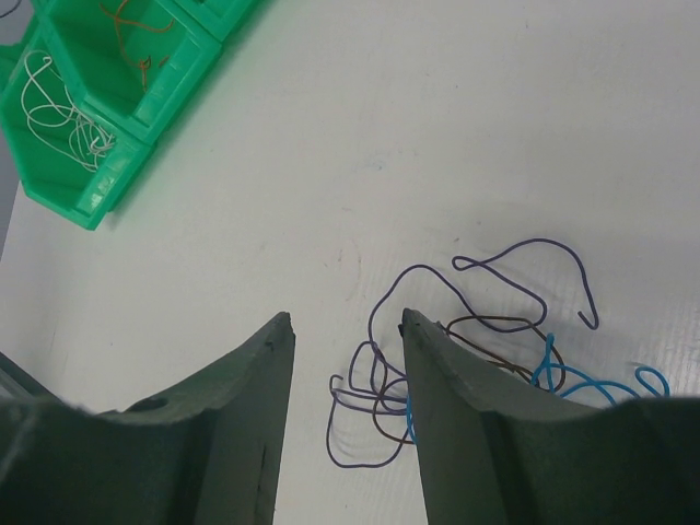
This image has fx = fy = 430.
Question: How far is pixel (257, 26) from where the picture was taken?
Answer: 38.5 cm

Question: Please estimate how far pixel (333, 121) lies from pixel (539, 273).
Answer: 18.8 cm

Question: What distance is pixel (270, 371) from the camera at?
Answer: 10.7 cm

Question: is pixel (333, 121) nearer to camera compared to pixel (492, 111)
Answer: no

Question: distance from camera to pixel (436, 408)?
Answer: 9.5 cm

